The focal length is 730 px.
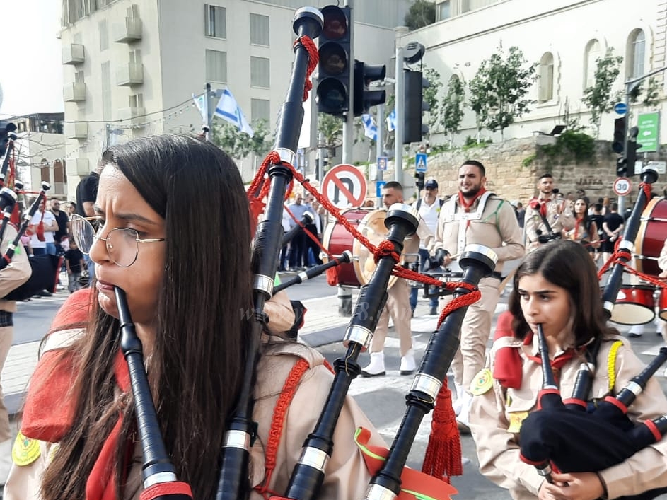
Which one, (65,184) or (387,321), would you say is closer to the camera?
(387,321)

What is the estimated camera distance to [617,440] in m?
2.34

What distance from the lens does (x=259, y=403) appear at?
1423 mm

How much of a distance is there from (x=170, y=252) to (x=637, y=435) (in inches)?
69.1

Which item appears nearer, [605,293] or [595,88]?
[605,293]

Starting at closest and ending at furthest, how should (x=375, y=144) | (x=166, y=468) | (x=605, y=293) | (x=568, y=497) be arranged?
(x=166, y=468), (x=568, y=497), (x=605, y=293), (x=375, y=144)

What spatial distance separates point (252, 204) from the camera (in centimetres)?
187

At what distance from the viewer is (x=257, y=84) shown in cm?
4942

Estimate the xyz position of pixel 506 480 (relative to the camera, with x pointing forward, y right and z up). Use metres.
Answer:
(2.60, 0.63, -0.84)

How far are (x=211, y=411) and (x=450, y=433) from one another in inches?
22.1

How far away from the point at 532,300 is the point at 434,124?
1941 inches

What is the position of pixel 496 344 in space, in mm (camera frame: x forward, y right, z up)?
(2890, 651, -377)

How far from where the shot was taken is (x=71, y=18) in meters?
54.2

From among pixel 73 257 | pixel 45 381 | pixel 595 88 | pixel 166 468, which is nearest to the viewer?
pixel 166 468

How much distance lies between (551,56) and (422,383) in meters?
47.9

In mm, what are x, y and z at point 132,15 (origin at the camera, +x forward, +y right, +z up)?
(46570, -12606, 14625)

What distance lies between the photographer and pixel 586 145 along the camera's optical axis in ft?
93.2

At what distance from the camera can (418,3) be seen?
57993 mm

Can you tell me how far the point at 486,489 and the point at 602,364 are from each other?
2465mm

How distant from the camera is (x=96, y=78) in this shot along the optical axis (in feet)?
167

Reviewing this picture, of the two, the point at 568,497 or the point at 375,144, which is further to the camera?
the point at 375,144

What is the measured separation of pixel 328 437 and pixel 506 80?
1632 inches

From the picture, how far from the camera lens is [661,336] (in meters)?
10.3
